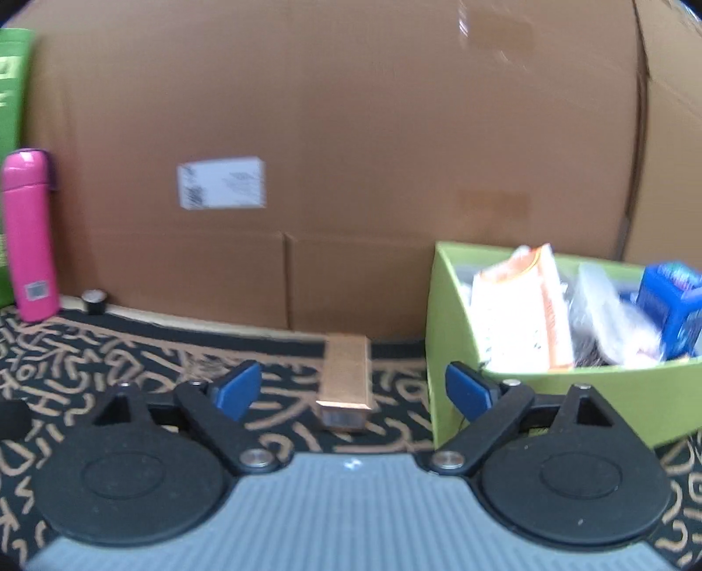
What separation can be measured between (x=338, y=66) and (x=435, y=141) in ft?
0.308

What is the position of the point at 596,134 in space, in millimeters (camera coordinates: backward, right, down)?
(-210, 218, -143)

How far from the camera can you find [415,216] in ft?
0.820

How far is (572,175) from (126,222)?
41.9 centimetres

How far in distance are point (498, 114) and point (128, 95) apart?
0.323 metres

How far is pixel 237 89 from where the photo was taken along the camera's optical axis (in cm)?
20.8

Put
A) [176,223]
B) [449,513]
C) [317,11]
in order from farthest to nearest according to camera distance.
[176,223]
[317,11]
[449,513]

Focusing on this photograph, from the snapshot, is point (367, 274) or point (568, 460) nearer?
point (568, 460)

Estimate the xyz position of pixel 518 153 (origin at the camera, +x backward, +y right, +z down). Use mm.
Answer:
(-225, 132, -112)

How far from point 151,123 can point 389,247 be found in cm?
24.0

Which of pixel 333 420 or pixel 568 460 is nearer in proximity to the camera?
pixel 568 460

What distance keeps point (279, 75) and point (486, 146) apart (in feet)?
0.558

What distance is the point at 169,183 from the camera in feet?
0.798

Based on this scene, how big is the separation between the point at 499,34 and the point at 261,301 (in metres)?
0.313

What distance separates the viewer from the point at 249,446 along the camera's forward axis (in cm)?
6.2

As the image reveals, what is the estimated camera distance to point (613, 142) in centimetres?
21.1

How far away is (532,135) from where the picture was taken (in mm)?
218

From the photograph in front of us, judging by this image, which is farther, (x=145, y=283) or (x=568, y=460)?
(x=145, y=283)

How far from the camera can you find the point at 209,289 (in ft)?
0.929

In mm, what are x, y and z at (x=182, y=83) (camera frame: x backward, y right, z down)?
(-203, -144, -174)

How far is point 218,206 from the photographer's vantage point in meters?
0.250

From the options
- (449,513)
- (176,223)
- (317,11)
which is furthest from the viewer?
(176,223)

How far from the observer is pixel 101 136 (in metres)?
0.220
